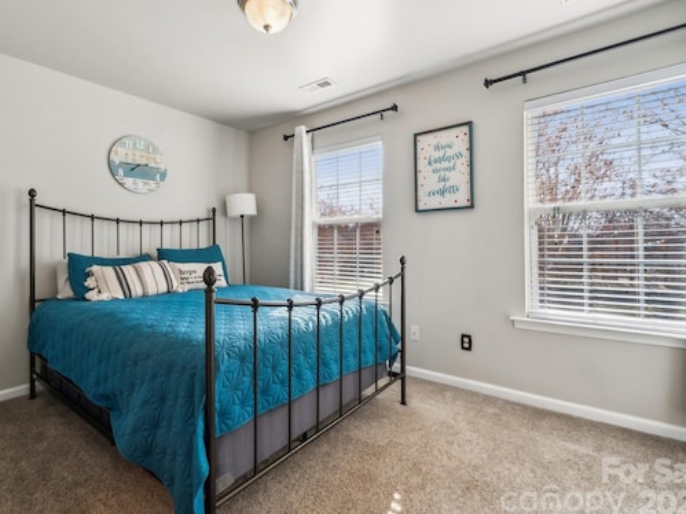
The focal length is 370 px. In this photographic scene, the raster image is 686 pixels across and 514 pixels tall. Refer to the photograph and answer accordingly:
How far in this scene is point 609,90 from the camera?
92.1 inches

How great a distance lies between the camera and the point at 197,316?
1.86 m

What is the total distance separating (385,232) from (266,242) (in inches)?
57.1

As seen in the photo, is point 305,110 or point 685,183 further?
point 305,110

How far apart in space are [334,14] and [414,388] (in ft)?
8.27

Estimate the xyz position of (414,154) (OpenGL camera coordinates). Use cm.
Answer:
(55, 82, -301)

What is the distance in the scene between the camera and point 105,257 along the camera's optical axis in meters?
2.82

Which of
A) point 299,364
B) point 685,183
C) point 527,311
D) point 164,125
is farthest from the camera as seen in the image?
point 164,125

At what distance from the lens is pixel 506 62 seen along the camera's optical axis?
8.66 feet

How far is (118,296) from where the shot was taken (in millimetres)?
2426

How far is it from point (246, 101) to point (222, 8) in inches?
51.0

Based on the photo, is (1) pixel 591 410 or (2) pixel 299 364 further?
(1) pixel 591 410

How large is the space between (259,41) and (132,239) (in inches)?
76.7

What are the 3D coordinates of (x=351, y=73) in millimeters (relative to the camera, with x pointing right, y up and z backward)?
(50, 1409, -2828)

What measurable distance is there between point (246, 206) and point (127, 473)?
8.21 ft

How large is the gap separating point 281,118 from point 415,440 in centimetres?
311

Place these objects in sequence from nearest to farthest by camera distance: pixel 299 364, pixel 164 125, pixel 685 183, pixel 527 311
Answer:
pixel 299 364
pixel 685 183
pixel 527 311
pixel 164 125

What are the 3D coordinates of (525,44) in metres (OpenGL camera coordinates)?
(1.18, 1.40, -2.54)

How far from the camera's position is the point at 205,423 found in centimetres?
125

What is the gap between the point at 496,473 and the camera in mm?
1840

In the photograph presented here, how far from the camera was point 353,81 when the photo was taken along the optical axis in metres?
2.97

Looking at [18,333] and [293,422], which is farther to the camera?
[18,333]

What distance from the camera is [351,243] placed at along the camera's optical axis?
3.42 m
